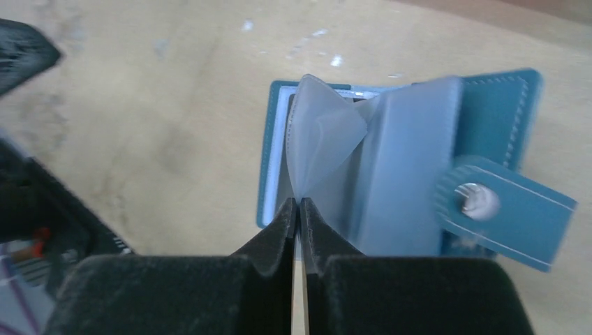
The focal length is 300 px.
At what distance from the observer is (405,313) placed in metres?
0.030

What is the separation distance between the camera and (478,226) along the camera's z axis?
3.56 inches

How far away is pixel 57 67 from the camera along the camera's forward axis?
30.0 centimetres

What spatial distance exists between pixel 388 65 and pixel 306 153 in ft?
0.267

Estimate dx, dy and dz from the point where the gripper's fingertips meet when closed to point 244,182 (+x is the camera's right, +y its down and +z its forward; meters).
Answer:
(-0.041, -0.008, 0.076)

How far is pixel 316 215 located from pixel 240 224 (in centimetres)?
12.9

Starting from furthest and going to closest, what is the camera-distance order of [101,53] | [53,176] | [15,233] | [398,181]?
[53,176], [15,233], [101,53], [398,181]

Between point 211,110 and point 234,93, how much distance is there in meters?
0.024

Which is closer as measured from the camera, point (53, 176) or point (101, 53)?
point (101, 53)

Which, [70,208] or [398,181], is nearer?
[398,181]

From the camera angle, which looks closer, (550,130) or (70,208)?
(550,130)

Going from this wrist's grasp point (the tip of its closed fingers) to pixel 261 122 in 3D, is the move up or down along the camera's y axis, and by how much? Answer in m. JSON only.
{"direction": "up", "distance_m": 0.051}

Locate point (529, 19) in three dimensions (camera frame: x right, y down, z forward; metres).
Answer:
(0.112, -0.076, 0.148)

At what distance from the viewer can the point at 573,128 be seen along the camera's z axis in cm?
14.5

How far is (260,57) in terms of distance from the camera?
20.9cm

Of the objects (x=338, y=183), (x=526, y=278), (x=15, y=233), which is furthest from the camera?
(x=15, y=233)

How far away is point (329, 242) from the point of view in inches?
3.50

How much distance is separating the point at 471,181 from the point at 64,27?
0.371m

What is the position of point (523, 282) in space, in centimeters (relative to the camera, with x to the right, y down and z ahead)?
(11.9, 5.9, 16.1)

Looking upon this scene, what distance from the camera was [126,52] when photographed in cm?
26.0

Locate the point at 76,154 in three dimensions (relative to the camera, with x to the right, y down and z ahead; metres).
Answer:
(-0.229, -0.018, 0.304)

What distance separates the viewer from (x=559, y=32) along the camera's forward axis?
5.65 inches

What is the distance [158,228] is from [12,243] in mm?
224

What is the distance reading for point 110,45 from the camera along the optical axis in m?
0.266

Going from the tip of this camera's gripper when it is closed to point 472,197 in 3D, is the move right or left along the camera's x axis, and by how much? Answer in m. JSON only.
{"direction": "right", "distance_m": 0.053}

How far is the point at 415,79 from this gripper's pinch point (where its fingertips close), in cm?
9.7

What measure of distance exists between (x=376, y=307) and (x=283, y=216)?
0.086 metres
